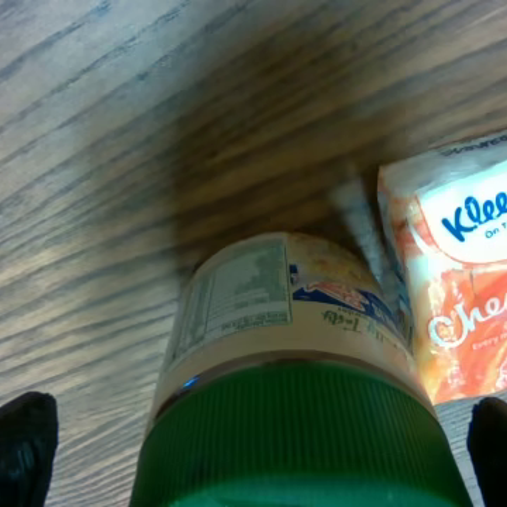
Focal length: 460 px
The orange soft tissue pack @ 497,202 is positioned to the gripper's right.
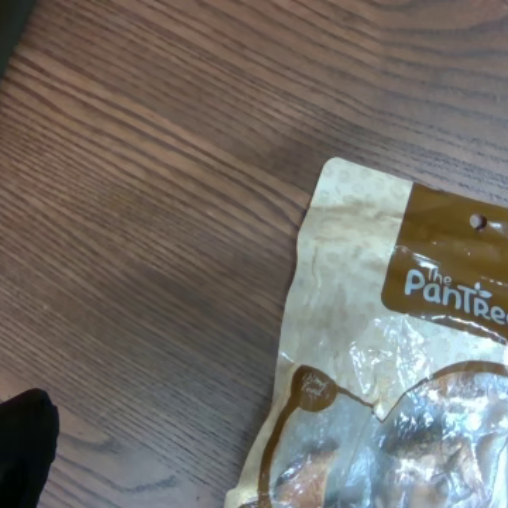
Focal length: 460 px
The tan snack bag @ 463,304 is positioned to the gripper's right.
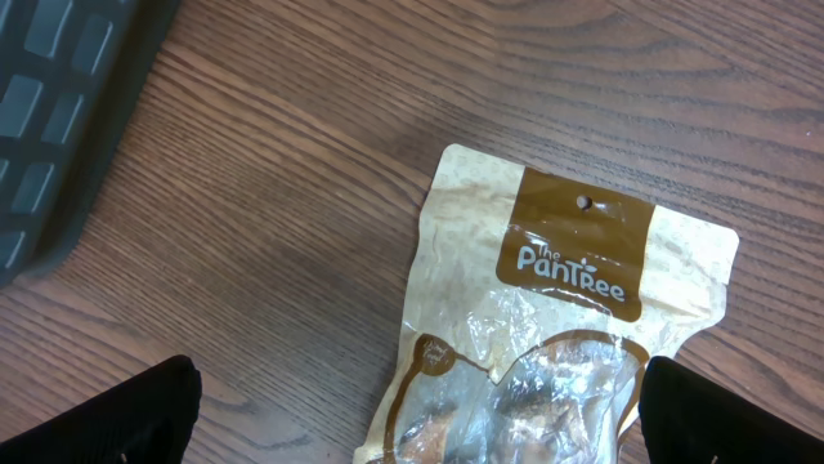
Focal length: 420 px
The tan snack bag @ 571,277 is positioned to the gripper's right.
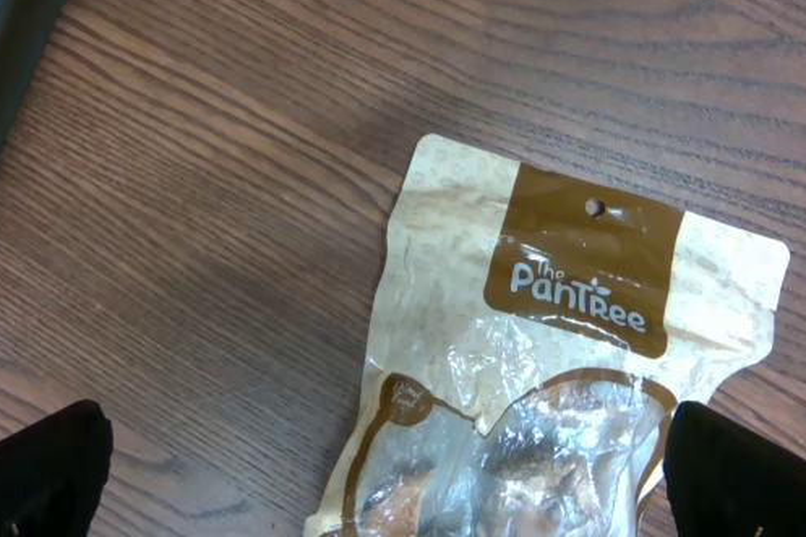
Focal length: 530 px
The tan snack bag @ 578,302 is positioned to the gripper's right.
